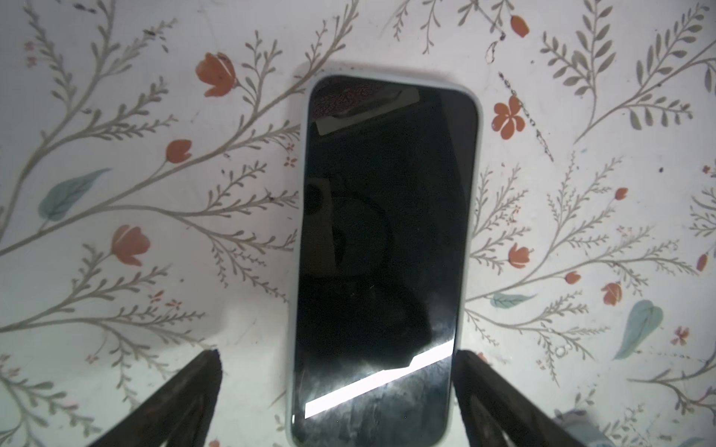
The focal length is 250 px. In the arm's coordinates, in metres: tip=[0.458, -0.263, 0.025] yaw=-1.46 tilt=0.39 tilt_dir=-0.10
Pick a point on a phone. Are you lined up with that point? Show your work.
Phone: pixel (391, 131)
Going straight down, the gripper lands at: (338, 345)
Error right in the picture ≈ 0.021 m
Error up in the picture ≈ 0.083 m
Picture right, in the arm's axes = (cos(yaw), sin(yaw)) = (cos(-1.46), sin(-1.46)) = (0.111, -0.994)
Picture up, in the arm's axes = (-sin(yaw), cos(yaw)) = (0.994, 0.111)
Move = error right · picture right + error up · picture up = 0.021 · (0.111, -0.994) + 0.083 · (0.994, 0.111) = (0.085, -0.012) m
Target = tip + move = (0.458, -0.263) + (0.085, -0.012) = (0.543, -0.275) m
Length of the move = √(0.085² + (-0.012)²) = 0.086 m
Lined up (within 0.02 m)? 0.086 ≥ 0.02, so no
